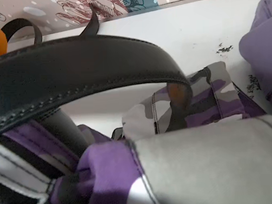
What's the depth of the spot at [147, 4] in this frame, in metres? Approximately 0.662 metres.
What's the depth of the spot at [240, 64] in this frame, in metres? Approximately 0.425 metres.
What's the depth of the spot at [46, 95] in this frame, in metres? Approximately 0.096 metres.
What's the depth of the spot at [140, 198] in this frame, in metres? Approximately 0.094 metres.
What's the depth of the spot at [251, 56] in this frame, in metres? Approximately 0.358 metres.
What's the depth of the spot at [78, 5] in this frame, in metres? Approximately 0.731 metres.
